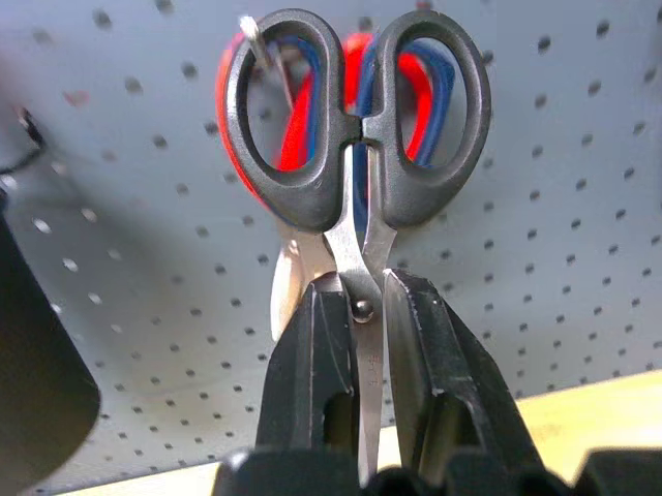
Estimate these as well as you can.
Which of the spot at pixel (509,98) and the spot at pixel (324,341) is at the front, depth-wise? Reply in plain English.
The spot at pixel (324,341) is closer to the camera.
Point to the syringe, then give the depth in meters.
I can't find the syringe in this picture.
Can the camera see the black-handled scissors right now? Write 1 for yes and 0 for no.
1
